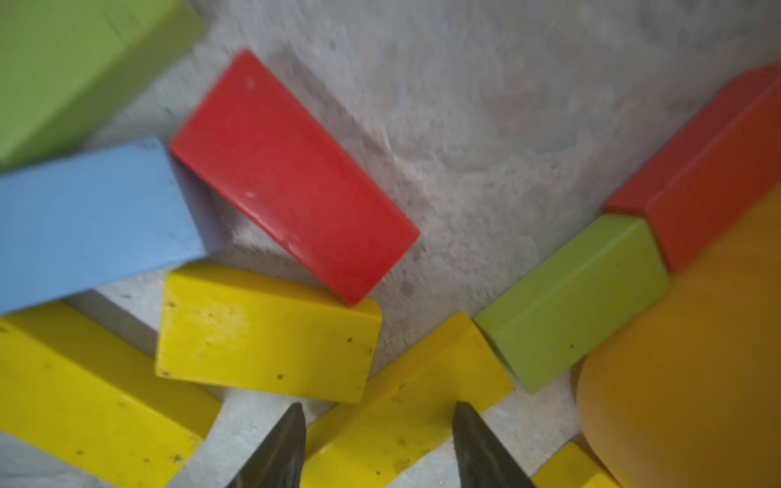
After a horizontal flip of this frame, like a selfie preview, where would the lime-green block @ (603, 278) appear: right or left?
left
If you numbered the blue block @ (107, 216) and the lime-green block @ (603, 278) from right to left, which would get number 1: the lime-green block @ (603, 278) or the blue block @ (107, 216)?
the lime-green block
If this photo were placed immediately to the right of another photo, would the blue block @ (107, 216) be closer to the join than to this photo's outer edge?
yes
